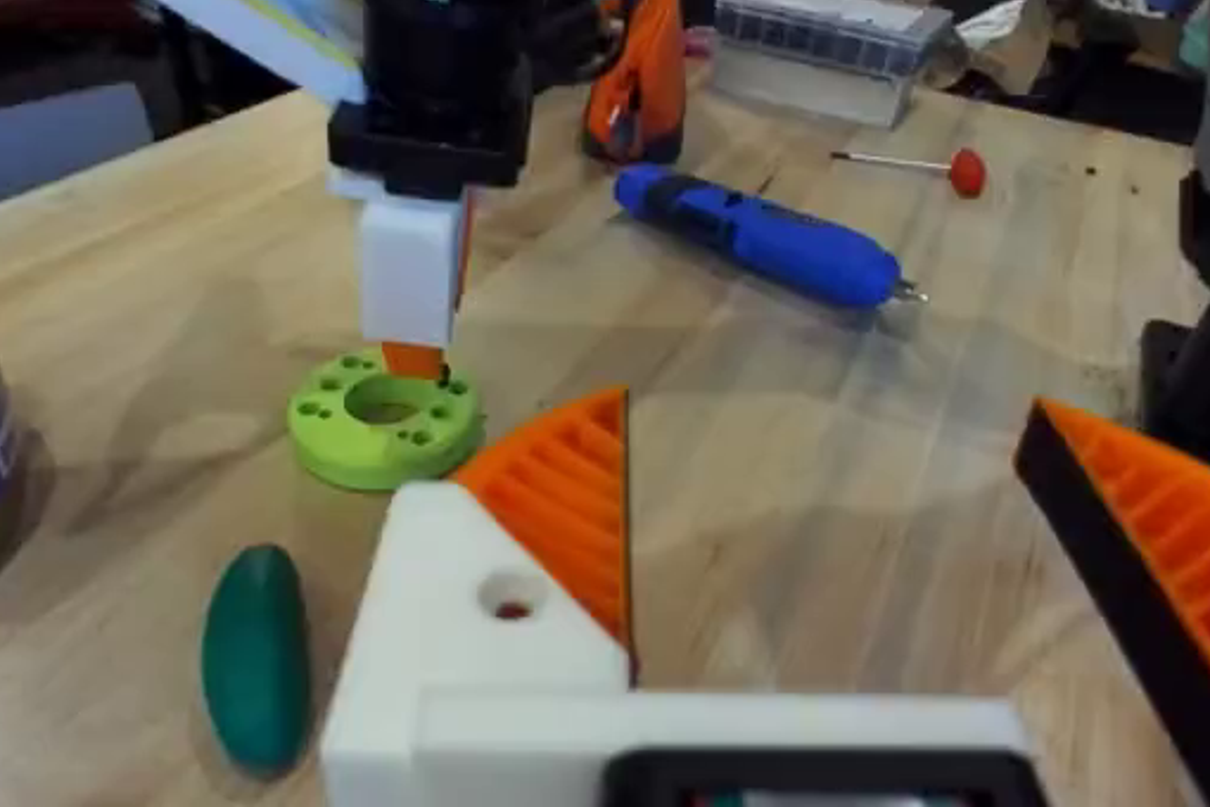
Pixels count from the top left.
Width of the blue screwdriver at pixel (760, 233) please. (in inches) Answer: approximately 2 in
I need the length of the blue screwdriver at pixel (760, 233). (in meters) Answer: approximately 0.22 m
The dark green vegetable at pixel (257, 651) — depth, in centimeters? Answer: approximately 29 cm
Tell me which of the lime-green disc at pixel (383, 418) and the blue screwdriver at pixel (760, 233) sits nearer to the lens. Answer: the lime-green disc
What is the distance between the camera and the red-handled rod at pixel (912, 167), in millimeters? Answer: approximately 734 mm
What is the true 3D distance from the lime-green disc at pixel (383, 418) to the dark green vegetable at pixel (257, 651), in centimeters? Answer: approximately 16 cm
